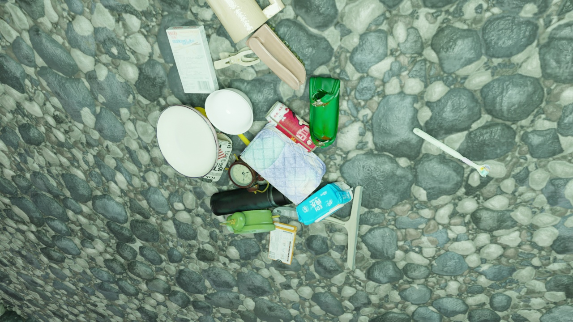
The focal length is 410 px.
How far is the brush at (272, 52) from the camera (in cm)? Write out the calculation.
Opposite edges: (254, 32), (303, 83)
Actual span across the view ≈ 14.7 cm
Apparent span = √((303 - 254)² + (83 - 32)²) = 71 px
Depth = focal length × actual span / apparent span = 410 × 14.7 / 71 = 84.9 cm
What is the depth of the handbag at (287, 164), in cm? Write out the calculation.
Opposite edges: (254, 137), (316, 188)
Actual span across the view ≈ 19.7 cm
Apparent span = √((316 - 254)² + (188 - 137)²) = 80 px
Depth = focal length × actual span / apparent span = 410 × 19.7 / 80 = 101.0 cm
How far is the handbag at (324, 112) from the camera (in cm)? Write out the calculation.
Opposite edges: (324, 77), (324, 147)
Actual span across the view ≈ 14.9 cm
Apparent span = 147 - 77 = 70 px
Depth = focal length × actual span / apparent span = 410 × 14.9 / 70 = 87.3 cm
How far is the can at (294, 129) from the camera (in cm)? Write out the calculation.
Opposite edges: (269, 110), (316, 146)
Actual span across the view ≈ 13.7 cm
Apparent span = √((316 - 269)² + (146 - 110)²) = 59 px
Depth = focal length × actual span / apparent span = 410 × 13.7 / 59 = 95.2 cm
